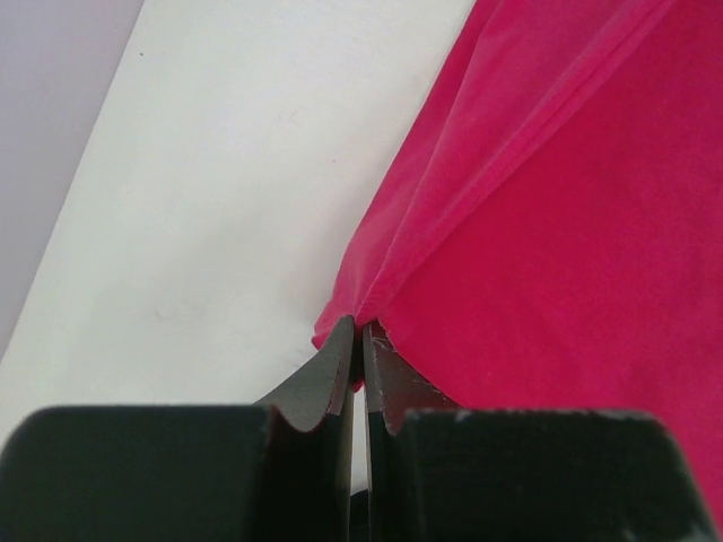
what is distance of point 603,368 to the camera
23.4 centimetres
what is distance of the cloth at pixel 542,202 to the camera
24.0 centimetres
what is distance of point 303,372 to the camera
9.7 centimetres
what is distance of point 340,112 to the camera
27.5 centimetres
